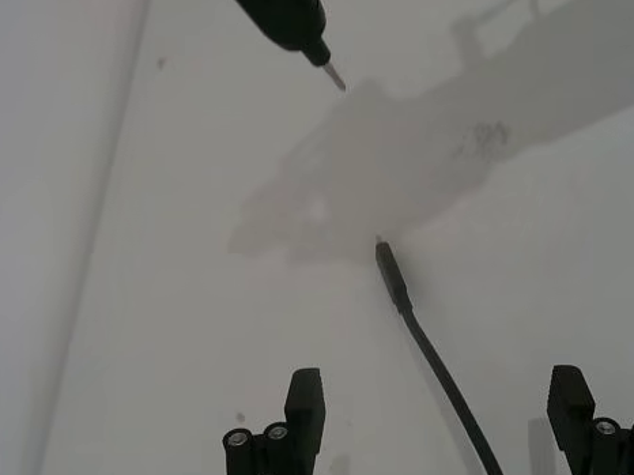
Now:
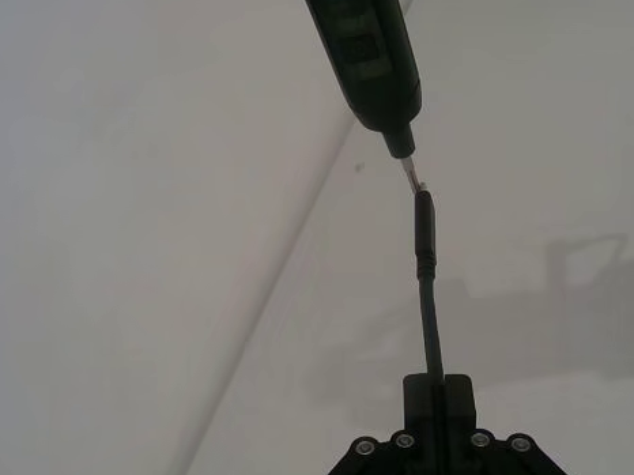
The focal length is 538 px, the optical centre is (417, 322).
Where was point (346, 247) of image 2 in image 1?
[161, 149]
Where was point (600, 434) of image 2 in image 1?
[432, 279]
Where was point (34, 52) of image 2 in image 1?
out of view
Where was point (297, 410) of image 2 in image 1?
[138, 334]
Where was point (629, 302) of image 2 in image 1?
[447, 139]
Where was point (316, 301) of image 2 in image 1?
[139, 215]
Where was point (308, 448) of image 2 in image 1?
[155, 370]
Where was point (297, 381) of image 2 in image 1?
[133, 305]
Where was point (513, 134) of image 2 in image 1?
out of view
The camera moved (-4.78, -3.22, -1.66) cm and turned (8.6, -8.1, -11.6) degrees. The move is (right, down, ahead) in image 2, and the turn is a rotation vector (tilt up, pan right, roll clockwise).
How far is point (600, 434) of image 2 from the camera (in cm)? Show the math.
Same point in image 1: (432, 279)
Lens distortion: small
Without the rotation = (432, 279) rotated by (-8.6, 8.1, 11.6) degrees = (509, 371)
Disparity in x = 509 − 600 = -91 px
Pixels from centre = 509 − 417 = 92 px
Depth = (focal length × move right − pixels from centre × move ahead) / disparity = (538 × (-4.78) − 92 × (-1.66)) / (-91) = (-2571.64 − (-152.72)) / (-91) = -2418.92 / (-91) = 26.6 cm
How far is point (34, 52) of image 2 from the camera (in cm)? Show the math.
Same point in image 1: out of view, so can't triangulate
Depth by eye ≈ 34.3 cm
